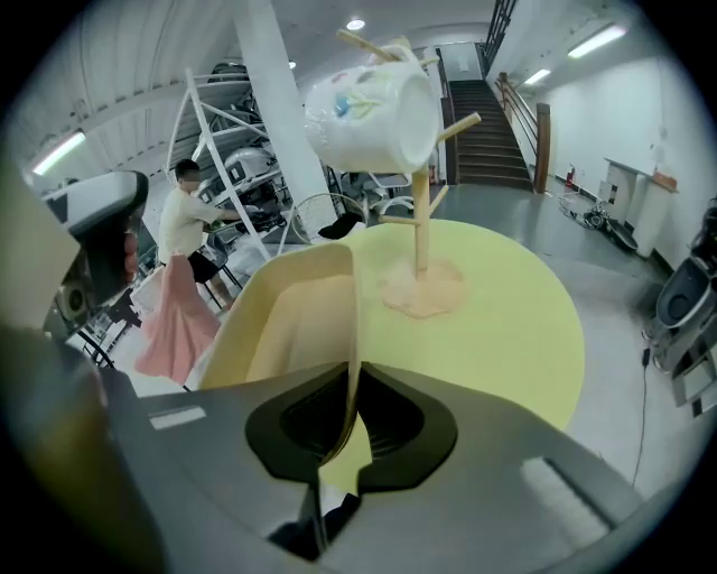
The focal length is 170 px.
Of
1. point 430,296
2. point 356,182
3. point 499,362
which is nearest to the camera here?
point 499,362

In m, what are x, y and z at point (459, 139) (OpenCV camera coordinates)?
(1.807, -2.541, 2.215)

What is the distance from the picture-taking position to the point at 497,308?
0.709 feet

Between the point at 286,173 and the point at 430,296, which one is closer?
the point at 430,296

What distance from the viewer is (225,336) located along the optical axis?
13.9 centimetres

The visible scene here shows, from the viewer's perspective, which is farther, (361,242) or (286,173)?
(286,173)

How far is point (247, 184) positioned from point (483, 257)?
1400 mm

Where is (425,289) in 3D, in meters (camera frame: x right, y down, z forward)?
(0.112, 0.014, 0.274)

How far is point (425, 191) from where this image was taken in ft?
0.60

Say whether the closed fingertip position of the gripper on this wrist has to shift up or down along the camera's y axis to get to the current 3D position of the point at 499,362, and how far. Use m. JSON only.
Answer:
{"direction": "down", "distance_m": 0.051}

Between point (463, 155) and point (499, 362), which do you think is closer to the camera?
point (499, 362)

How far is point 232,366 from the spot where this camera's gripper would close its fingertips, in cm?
13.0

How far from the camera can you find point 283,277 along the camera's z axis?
191 millimetres

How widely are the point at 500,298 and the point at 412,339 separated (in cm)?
16.2

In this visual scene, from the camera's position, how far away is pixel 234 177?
1009 mm

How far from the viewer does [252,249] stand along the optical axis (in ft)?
7.64

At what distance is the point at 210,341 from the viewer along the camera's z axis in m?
0.91

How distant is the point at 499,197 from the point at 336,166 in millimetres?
2383

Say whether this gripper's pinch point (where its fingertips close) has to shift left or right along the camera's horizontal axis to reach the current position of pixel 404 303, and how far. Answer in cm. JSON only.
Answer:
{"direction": "right", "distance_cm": 8.1}

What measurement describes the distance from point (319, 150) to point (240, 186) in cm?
125.2

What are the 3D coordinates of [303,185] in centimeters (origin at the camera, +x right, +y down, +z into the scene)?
(-44.5, -76.5, 120.5)

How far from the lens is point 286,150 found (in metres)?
1.02

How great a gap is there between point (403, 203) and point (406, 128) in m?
1.72

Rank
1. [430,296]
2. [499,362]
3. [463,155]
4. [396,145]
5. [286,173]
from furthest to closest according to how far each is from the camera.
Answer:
1. [463,155]
2. [286,173]
3. [430,296]
4. [499,362]
5. [396,145]

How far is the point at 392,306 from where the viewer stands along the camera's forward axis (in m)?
0.27

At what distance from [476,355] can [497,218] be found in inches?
66.85

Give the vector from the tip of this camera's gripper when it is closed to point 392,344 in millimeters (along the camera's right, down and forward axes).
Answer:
(54, 36, 120)
